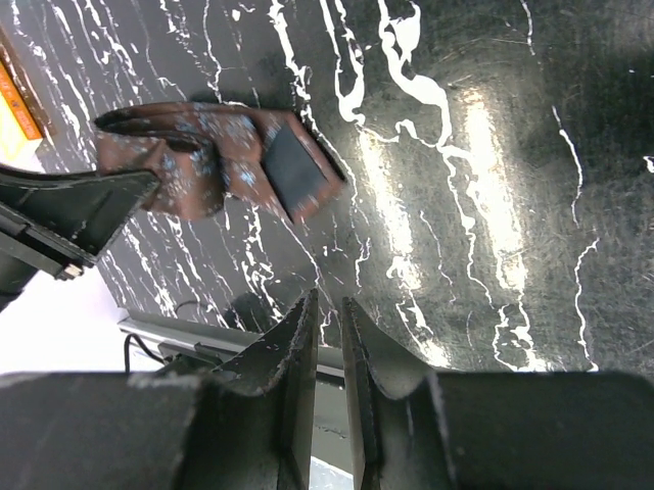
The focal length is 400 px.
Judging by eye, the surface at (65, 72) is 17.8 inches from the camera.
In this image, the surface at (311, 156) is behind the surface at (549, 335) by roughly 1.9 inches.
Measured from the camera, the farther of the surface at (111, 161) and the surface at (248, 60) is the surface at (111, 161).
In this photo, of the surface at (327, 307) and the surface at (370, 174), the more distant one is the surface at (327, 307).
The surface at (248, 60) lies at a distance from the surface at (327, 307) of about 7.5 inches.
The surface at (549, 335) and the surface at (111, 161) are 12.6 inches apart.
